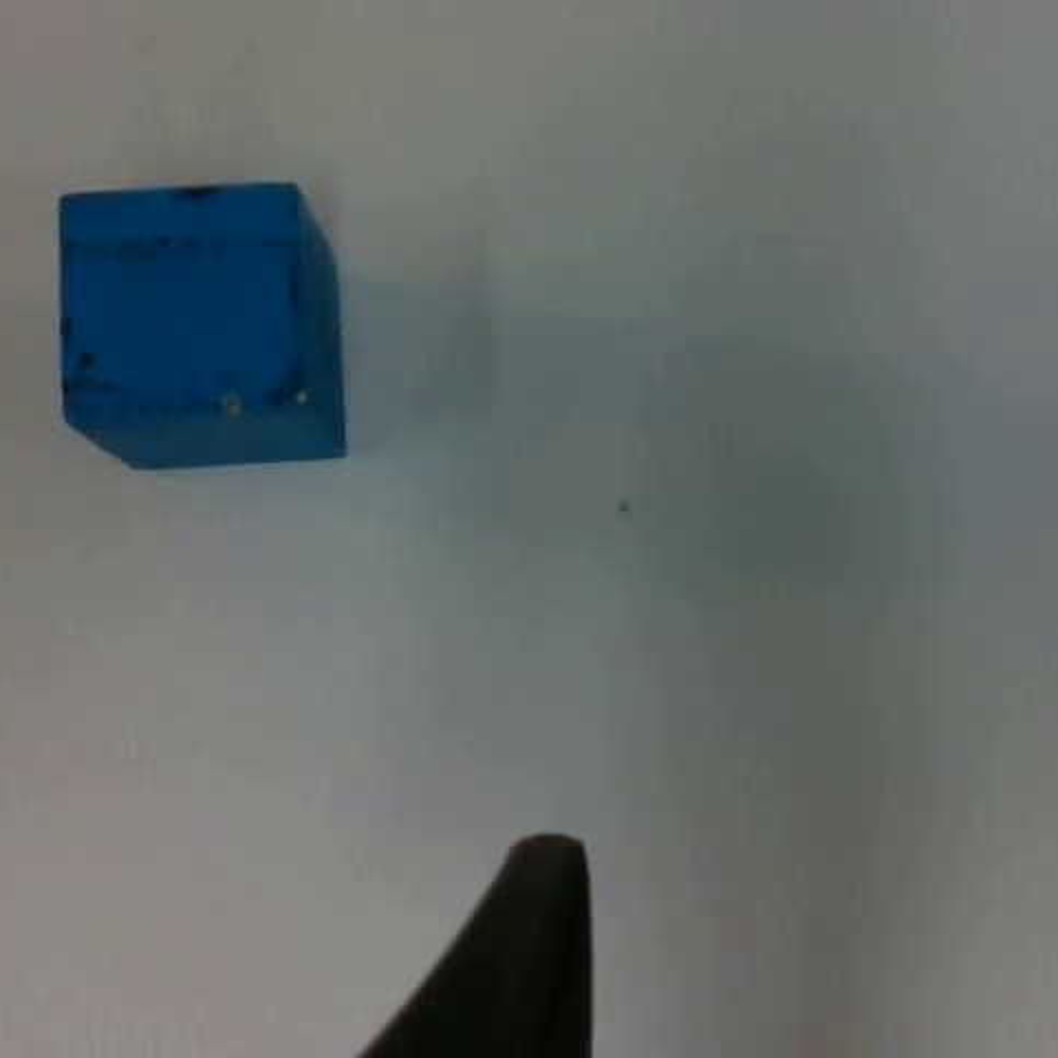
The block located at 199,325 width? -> 0.061 m.
